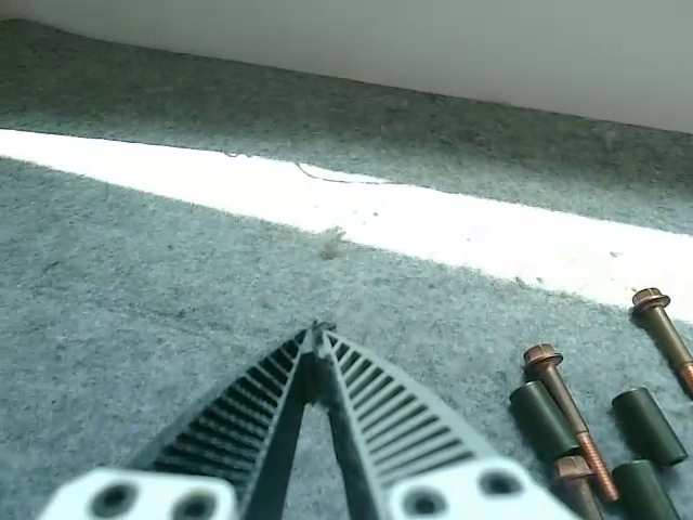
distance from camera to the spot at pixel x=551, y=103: 44 cm
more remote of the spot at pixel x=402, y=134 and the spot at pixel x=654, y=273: the spot at pixel x=402, y=134
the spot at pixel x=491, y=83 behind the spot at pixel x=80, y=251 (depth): 14 cm
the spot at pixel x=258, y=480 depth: 8 cm
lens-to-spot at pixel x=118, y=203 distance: 33 cm
